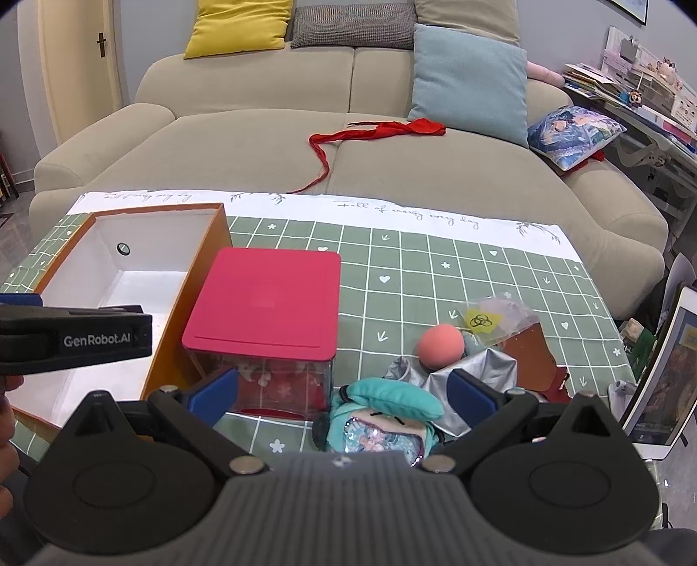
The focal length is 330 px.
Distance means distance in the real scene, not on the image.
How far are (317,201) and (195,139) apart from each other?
0.537 meters

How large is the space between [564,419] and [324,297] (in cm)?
20.4

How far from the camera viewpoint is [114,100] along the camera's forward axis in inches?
77.50

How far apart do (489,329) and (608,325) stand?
26.9 centimetres

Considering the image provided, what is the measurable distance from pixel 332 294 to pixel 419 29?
1142 mm

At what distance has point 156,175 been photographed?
666mm

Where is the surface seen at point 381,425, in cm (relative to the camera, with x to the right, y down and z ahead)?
(3.4, 11.5, 26.9)

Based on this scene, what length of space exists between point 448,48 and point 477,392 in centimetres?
116.9

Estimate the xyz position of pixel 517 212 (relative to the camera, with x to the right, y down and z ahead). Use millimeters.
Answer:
(374, -176, 617)

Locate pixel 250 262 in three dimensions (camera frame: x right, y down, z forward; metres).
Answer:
(-0.082, -0.028, 0.281)

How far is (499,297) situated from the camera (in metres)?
0.431

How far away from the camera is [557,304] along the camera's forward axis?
426 mm

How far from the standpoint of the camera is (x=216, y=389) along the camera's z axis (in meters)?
0.116

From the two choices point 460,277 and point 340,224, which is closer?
point 460,277

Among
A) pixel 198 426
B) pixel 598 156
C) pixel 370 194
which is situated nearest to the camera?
pixel 198 426

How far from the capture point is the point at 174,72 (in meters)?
0.989

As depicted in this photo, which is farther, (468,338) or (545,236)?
(545,236)

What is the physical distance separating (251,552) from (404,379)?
0.876 ft

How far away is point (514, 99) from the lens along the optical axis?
2.824 ft

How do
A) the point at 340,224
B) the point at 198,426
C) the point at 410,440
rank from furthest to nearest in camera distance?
the point at 340,224 → the point at 410,440 → the point at 198,426

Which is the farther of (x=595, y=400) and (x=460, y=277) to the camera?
(x=460, y=277)

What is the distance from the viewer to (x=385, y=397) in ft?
0.846

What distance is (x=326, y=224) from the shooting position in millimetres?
528
